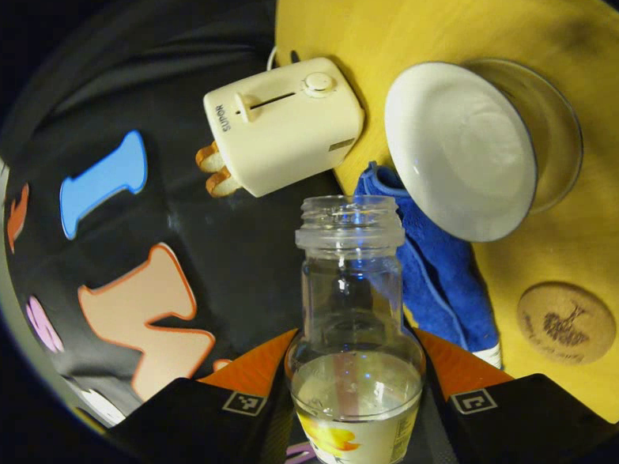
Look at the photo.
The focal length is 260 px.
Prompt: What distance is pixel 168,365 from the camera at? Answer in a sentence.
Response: The z-distance from the camera to pixel 168,365 is 0.363 meters.

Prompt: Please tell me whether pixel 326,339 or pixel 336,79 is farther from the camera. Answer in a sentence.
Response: Between pixel 336,79 and pixel 326,339, the one that lies farther from the camera is pixel 336,79.

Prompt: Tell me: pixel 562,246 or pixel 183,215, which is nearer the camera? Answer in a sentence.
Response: Of pixel 562,246 and pixel 183,215, the camera is closer to pixel 562,246.

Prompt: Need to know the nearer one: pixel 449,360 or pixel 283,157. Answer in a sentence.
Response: Comparing pixel 449,360 and pixel 283,157, the smaller distance from the camera belongs to pixel 449,360.

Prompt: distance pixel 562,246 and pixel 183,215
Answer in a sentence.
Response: The vector from pixel 562,246 to pixel 183,215 has a length of 0.500 meters.

